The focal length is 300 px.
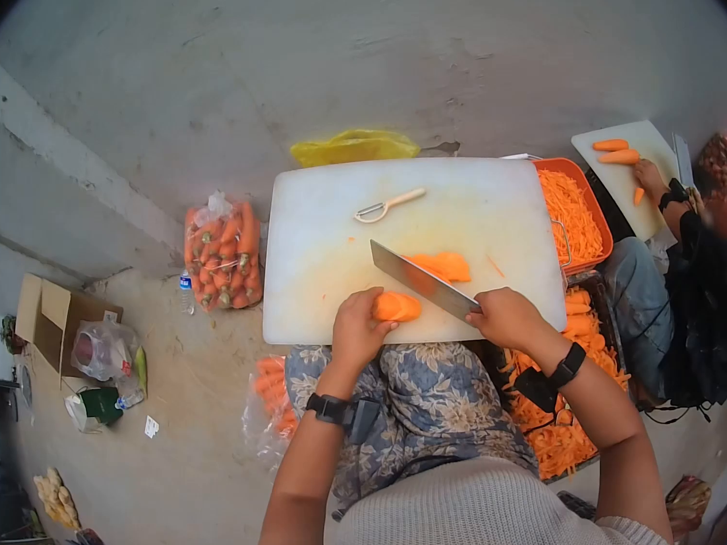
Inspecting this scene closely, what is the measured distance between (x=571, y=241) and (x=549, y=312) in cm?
28.8

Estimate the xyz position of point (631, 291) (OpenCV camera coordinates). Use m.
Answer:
(0.651, 0.033, 0.501)

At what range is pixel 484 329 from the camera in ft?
1.18

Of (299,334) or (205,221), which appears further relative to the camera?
(205,221)

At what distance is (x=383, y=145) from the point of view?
74.9cm

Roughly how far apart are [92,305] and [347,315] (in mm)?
1463

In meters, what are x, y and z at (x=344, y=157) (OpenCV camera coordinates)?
(-0.052, -0.320, 0.784)

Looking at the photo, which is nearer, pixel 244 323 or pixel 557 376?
pixel 557 376

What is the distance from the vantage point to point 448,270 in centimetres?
47.4

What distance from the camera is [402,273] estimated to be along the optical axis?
49.5 cm

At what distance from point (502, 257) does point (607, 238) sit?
38.6cm

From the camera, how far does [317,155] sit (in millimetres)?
779

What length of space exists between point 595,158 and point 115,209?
134.6 centimetres

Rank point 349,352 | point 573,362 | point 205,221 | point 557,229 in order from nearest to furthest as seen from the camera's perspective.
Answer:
point 573,362 → point 349,352 → point 557,229 → point 205,221

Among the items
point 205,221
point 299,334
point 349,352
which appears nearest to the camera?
point 349,352

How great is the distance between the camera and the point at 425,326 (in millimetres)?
485

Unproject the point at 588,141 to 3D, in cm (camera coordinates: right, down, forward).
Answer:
(63.4, -38.8, 60.4)

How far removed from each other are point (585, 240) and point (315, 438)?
0.75m

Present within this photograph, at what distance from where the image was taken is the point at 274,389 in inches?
26.75

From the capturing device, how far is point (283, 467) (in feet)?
1.04

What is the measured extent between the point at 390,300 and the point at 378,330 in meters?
0.06

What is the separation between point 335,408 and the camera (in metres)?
0.37

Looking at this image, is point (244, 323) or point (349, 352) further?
point (244, 323)
